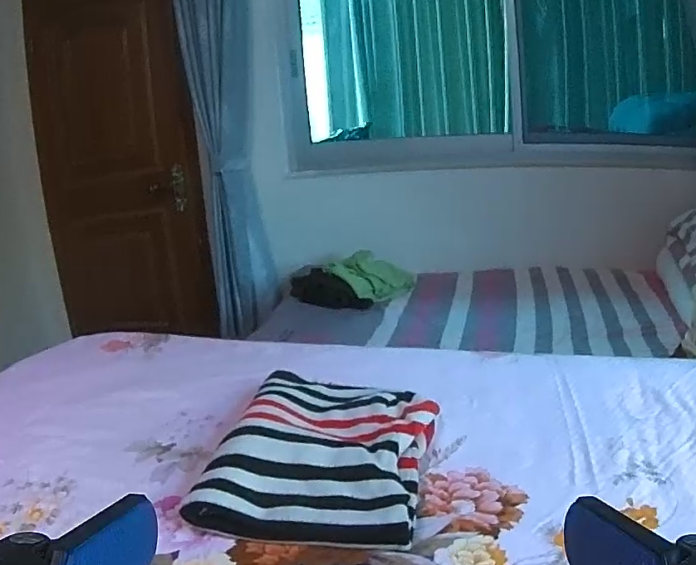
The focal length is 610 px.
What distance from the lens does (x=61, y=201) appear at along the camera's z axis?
2.589 metres

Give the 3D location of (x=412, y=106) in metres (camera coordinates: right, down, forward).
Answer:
(0.236, -0.657, 2.230)

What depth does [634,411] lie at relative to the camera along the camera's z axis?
724 mm

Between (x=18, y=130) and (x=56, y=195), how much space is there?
377mm

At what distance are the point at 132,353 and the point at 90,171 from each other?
5.620 ft

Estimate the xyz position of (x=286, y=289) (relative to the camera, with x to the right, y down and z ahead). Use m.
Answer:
(-0.225, 0.027, 2.281)

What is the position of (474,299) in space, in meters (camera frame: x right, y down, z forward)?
(0.395, 0.051, 1.904)

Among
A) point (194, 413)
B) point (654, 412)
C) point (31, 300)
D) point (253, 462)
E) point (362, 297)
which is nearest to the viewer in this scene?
point (253, 462)

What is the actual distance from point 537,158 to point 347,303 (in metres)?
0.853

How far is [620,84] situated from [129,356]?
1.886 meters

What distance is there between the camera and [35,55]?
2432 millimetres

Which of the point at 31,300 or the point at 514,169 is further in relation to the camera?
the point at 31,300

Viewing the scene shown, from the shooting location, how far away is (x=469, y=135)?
217.9cm

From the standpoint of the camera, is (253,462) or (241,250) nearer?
(253,462)

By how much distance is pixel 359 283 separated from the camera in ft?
6.377

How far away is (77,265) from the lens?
265.6 centimetres

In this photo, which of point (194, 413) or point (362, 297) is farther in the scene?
point (362, 297)

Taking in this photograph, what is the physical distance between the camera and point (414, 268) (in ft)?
7.403

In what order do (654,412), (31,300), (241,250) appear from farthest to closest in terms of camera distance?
(31,300), (241,250), (654,412)

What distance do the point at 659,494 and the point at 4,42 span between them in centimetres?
297.3

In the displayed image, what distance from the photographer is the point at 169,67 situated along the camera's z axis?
7.426 ft

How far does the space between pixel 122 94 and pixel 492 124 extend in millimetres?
1470

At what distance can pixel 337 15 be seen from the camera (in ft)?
7.222
